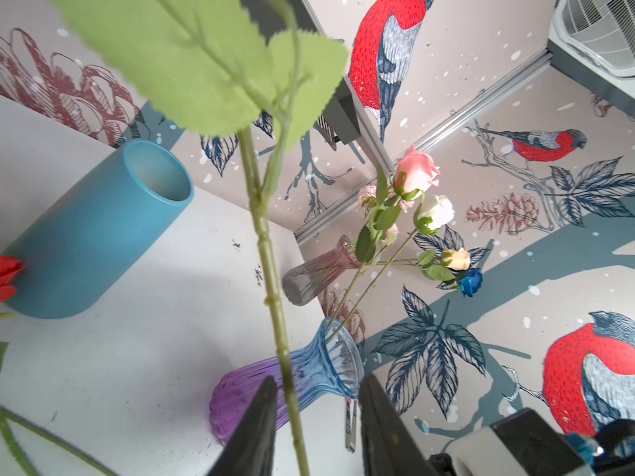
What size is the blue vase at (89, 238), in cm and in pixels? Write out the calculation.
Actual size ~ 22.3 cm
Opposite edges: (14, 309), (175, 157)
Size in pixels = sqrt((175 - 14)**2 + (309 - 157)**2) = 221 px
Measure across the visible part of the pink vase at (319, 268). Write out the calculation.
Actual size ~ 8.0 cm
Opposite edges: (313, 259), (329, 284)
Size in pixels = sqrt((329 - 313)**2 + (284 - 259)**2) = 30 px
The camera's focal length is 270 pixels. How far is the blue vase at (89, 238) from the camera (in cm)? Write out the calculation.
Depth = focal length * actual size / size in pixels = 270 * 22.3 / 221 = 27.2 cm
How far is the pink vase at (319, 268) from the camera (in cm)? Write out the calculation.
Depth = focal length * actual size / size in pixels = 270 * 8.0 / 30 = 72.0 cm
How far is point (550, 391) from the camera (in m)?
0.614
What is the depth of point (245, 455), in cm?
6.1
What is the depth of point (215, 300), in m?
0.525
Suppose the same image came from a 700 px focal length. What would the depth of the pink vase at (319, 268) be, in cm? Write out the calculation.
Depth = focal length * actual size / size in pixels = 700 * 8.0 / 30 = 186.7 cm
